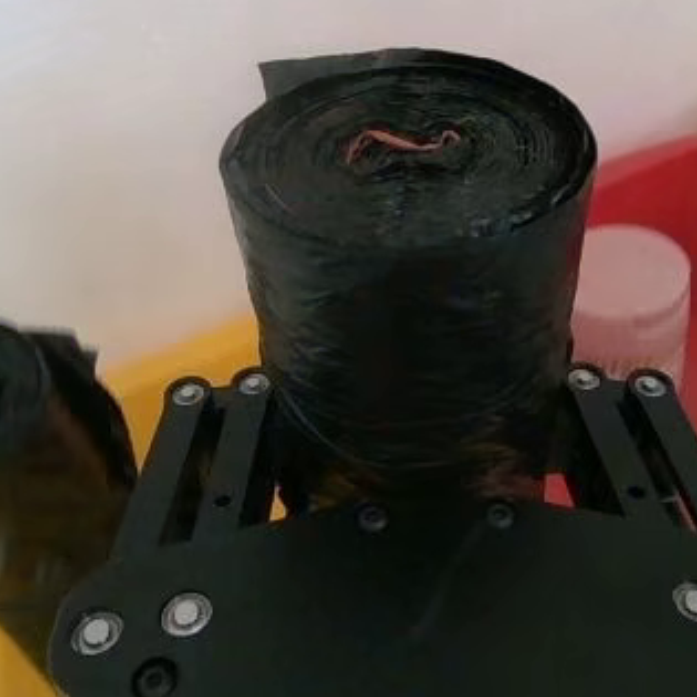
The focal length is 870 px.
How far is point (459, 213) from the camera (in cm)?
11.4
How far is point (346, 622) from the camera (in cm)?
10.4
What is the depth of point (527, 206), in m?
0.115
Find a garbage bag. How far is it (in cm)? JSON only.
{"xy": [408, 237], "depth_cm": 11.2}
